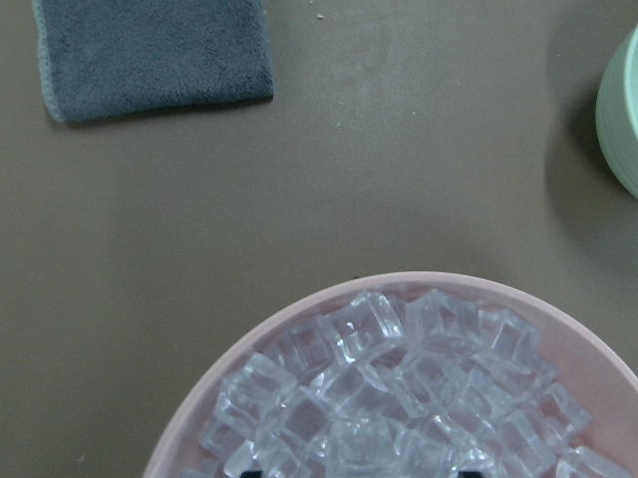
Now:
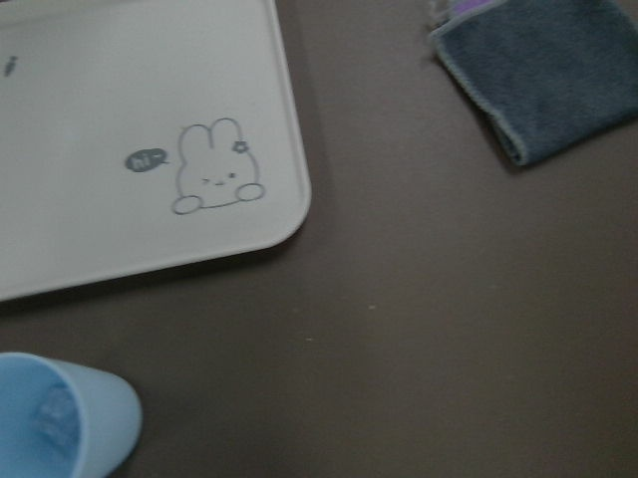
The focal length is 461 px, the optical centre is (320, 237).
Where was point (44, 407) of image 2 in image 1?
out of view
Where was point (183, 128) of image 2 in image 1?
out of view
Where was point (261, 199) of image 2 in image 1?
out of view
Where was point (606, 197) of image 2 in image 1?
[144, 184]
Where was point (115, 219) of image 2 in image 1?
out of view
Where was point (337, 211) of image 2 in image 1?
out of view
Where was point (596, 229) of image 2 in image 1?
[115, 216]
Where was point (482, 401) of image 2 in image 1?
out of view
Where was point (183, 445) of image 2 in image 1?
out of view
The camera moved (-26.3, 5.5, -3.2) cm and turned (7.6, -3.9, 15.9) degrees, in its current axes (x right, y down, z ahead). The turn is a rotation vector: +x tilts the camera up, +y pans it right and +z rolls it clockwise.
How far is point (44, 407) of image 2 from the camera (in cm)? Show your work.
Same point in image 1: out of view, so can't triangulate
Estimated depth: about 25.2 cm
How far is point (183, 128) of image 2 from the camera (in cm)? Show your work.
Same point in image 1: out of view, so can't triangulate
Estimated depth: about 31.3 cm
